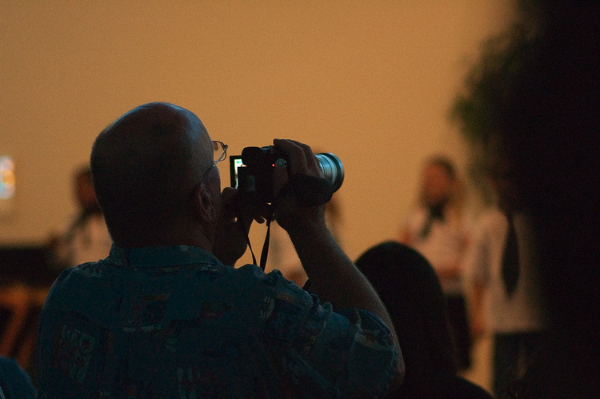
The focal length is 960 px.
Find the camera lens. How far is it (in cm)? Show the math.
Pixel: (331, 169)
Endpoints: (323, 153), (340, 186)
Size in pixels = √((340 - 323)² + (186 - 153)²) = 37 px
Real size ≈ 6.8 cm
Depth = focal length × real size / size in pixels = 960 × 6.8 / 37 = 176.4 cm
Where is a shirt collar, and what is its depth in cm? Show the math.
Pixel: (160, 256)
Endpoints: (108, 256), (214, 256)
Size in pixels = 214 - 108 = 106 px
Real size ≈ 16.7 cm
Depth = focal length × real size / size in pixels = 960 × 16.7 / 106 = 151.2 cm
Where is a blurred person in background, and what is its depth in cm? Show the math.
Pixel: (443, 241)
Endpoints: (430, 159), (462, 369)
Size in pixels = √((462 - 430)² + (369 - 159)²) = 212 px
Real size ≈ 100.3 cm
Depth = focal length × real size / size in pixels = 960 × 100.3 / 212 = 454.2 cm
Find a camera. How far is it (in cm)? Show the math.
Pixel: (262, 169)
Endpoints: (230, 173), (343, 169)
Size in pixels = √((343 - 230)² + (173 - 169)²) = 113 px
Real size ≈ 19.3 cm
Depth = focal length × real size / size in pixels = 960 × 19.3 / 113 = 164.0 cm
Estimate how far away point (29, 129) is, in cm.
629.8
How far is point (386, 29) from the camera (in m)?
6.023
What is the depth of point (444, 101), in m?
5.869
